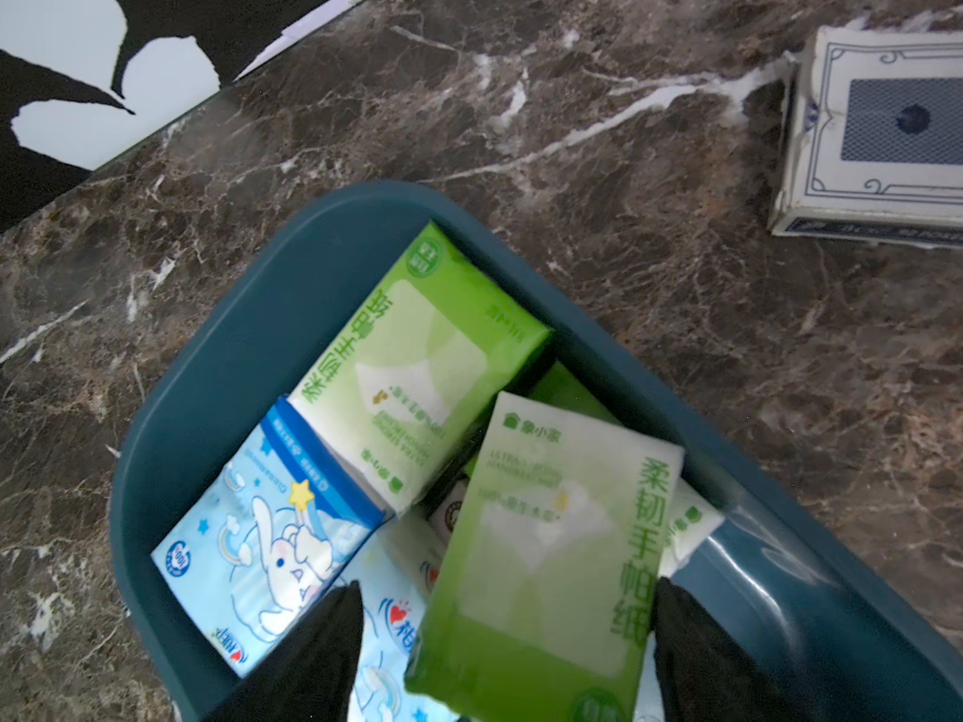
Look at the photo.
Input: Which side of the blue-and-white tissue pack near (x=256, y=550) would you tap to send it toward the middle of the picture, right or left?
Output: left
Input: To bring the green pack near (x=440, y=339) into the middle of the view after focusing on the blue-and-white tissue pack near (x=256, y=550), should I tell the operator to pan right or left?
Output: right
